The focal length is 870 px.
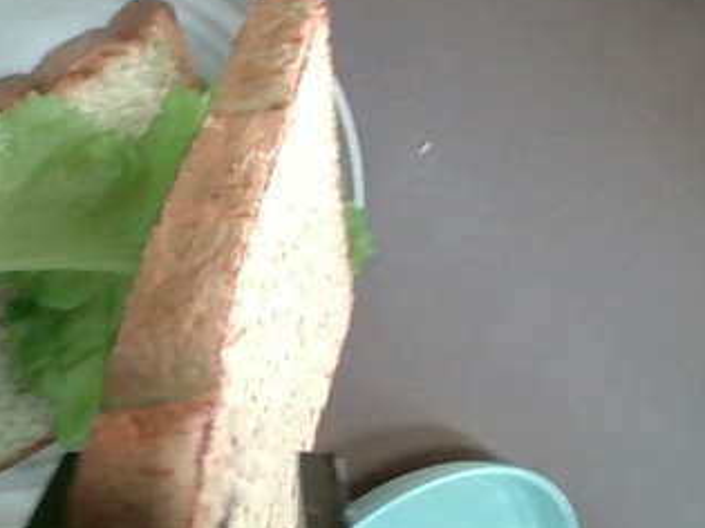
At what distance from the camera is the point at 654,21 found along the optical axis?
386 mm

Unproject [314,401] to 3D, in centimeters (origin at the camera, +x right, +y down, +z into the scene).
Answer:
(-0.9, 3.1, 20.4)

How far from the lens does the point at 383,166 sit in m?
0.333

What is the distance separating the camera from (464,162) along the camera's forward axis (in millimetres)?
355

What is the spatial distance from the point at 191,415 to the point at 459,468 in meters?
0.291

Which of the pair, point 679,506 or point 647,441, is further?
point 679,506

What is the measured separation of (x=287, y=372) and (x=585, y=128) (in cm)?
25.3

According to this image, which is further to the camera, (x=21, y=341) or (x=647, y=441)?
(x=647, y=441)

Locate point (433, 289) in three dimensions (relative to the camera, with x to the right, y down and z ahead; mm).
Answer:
(33, 10, 375)

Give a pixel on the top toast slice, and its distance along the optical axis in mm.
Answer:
[227,343], 136 mm

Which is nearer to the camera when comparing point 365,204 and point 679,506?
point 365,204

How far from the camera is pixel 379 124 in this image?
32.3 centimetres

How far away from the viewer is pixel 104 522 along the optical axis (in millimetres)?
127

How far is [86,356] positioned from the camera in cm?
23.1

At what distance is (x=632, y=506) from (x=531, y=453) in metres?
0.116

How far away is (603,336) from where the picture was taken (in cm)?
45.8

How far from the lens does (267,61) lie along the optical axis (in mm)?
167

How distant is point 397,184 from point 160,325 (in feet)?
0.695
